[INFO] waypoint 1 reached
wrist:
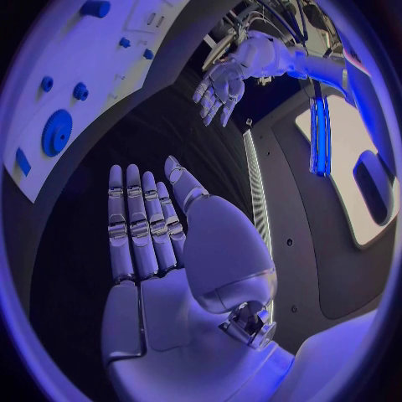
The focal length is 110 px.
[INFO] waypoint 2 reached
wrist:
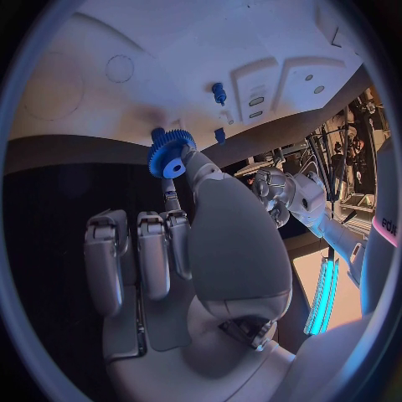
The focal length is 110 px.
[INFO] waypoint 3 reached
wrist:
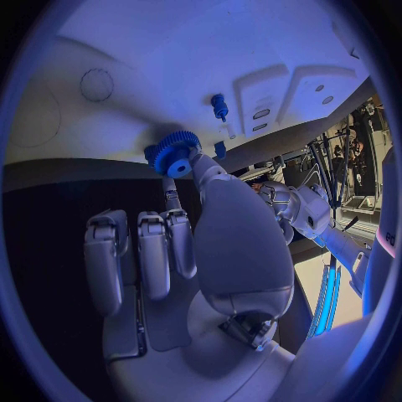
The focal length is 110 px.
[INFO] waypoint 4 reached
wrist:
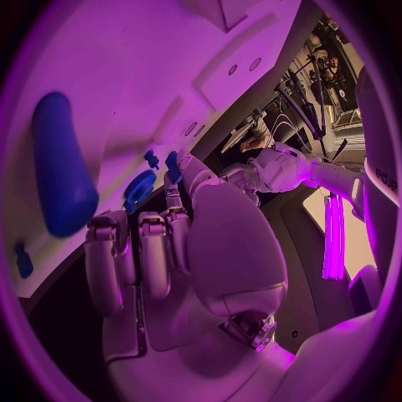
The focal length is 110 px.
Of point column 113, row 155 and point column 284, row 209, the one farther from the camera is point column 284, row 209.
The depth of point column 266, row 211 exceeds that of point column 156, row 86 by 256cm.
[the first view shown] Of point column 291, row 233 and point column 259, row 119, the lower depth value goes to point column 291, row 233.
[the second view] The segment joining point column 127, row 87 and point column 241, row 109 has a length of 16cm.
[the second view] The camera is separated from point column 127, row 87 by 7cm.
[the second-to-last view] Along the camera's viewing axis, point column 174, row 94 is 8cm out.
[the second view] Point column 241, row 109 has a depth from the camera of 15cm.
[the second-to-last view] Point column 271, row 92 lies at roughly 8cm from the camera.
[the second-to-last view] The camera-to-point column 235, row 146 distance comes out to 23cm.
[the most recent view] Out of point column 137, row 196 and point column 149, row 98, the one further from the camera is point column 137, row 196.
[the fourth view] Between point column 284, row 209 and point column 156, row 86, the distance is 283cm.
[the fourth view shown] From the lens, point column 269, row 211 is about 252cm away.
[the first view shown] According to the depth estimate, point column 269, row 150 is 184cm from the camera.
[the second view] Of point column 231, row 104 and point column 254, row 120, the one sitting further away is point column 254, row 120.
